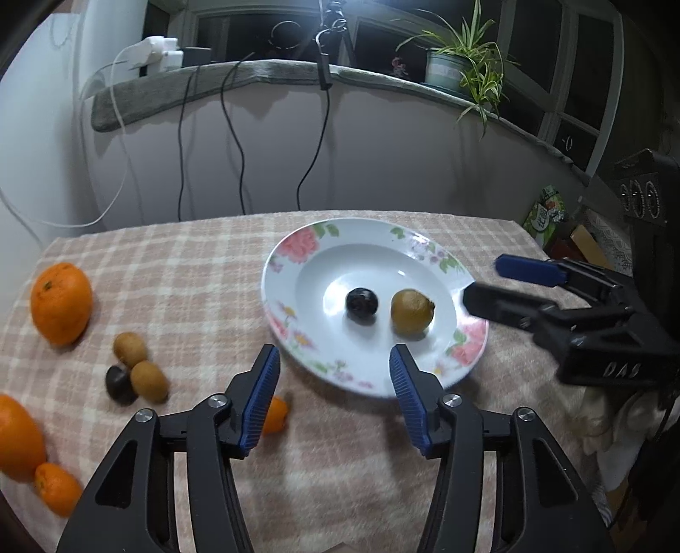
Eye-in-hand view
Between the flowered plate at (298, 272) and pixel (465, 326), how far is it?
I get 13.8 centimetres.
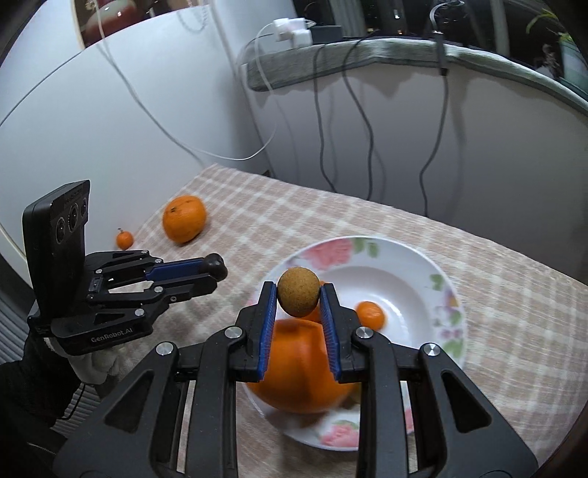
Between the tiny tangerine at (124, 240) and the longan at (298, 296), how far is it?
I get 39.7 centimetres.
